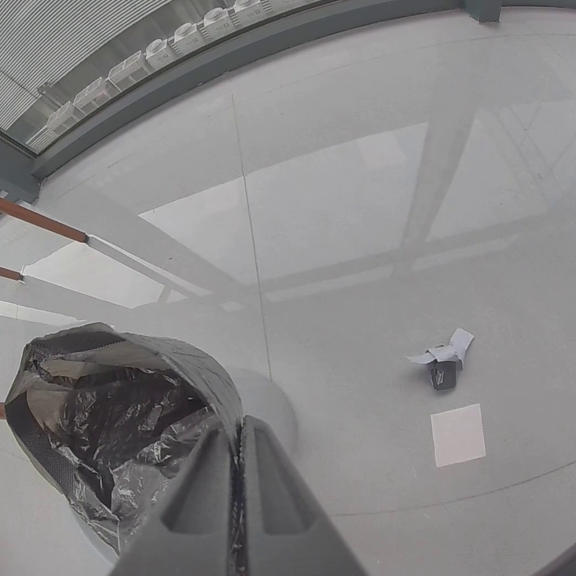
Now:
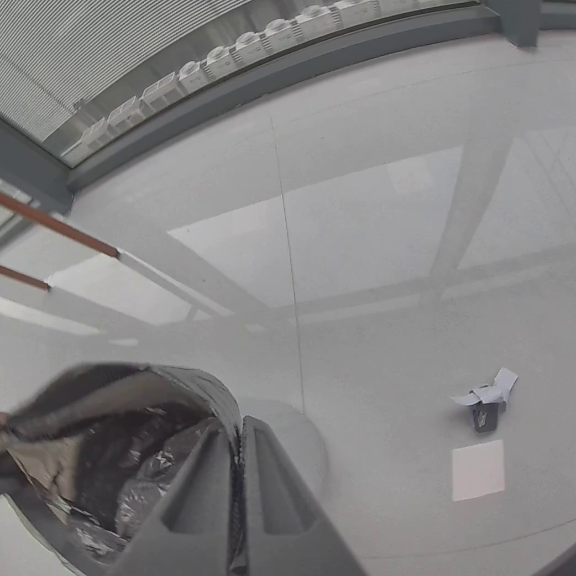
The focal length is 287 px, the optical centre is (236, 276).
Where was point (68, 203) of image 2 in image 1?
[35, 191]
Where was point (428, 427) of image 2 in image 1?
[398, 392]
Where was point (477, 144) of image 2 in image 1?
[443, 118]
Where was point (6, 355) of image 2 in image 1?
out of view
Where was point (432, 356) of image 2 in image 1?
[399, 325]
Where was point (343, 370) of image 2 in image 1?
[314, 341]
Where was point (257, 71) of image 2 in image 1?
[224, 46]
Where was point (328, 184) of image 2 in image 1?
[294, 160]
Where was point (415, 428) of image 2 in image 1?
[386, 394]
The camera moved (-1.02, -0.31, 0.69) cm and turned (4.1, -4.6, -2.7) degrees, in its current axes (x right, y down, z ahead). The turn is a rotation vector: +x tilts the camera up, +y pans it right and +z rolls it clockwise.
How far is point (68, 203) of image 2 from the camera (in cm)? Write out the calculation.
Match in image 1: (35, 191)
Lens distortion: too large to triangulate
Depth by eye ≈ 82.6 cm
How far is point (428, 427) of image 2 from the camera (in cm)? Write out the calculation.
Match in image 1: (398, 392)
Lens distortion: too large to triangulate
Depth by eye ≈ 28.8 cm
